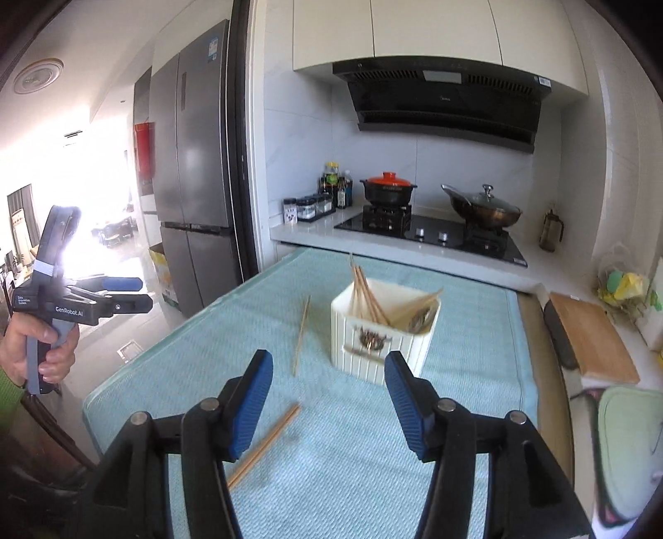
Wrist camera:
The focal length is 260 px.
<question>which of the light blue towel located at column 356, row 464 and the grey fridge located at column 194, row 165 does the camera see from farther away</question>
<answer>the grey fridge</answer>
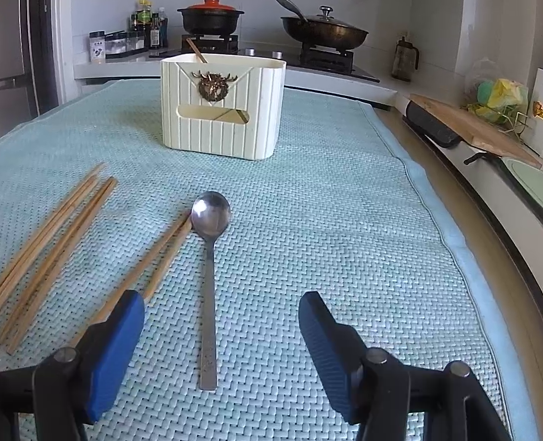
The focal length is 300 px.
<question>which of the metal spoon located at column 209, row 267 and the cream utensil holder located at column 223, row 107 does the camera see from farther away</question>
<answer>the cream utensil holder</answer>
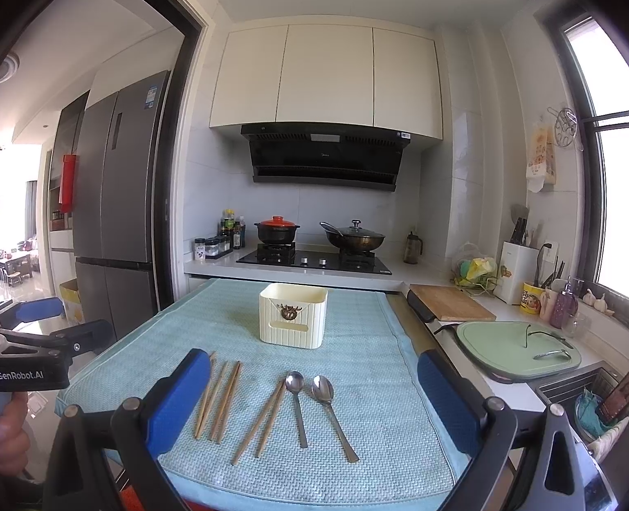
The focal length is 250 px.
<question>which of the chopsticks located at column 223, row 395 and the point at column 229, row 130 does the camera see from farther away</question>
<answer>the point at column 229, row 130</answer>
